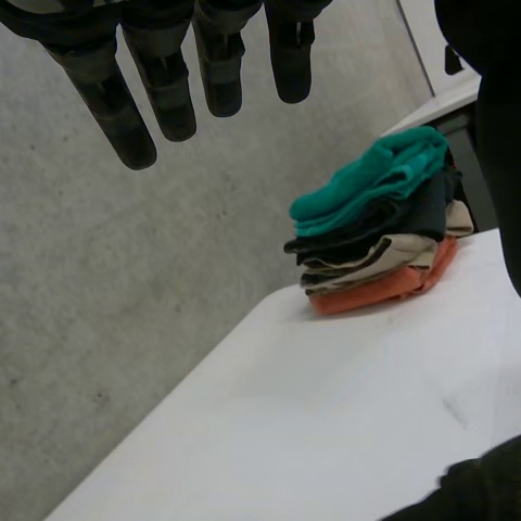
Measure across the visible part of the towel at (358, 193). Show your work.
True span ≈ 25.5 cm
Opposite edges: (300, 236), (440, 134)
Apparent span = √((440 - 300)² + (236 - 134)²) = 173 px
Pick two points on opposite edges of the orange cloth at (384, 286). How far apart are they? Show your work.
True span ≈ 21.8 cm
Opposite edges: (323, 313), (452, 257)
Apparent span = √((452 - 323)² + (313 - 257)²) = 141 px
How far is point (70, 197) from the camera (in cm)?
67.1
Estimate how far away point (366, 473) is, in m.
0.358
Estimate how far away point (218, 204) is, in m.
0.930
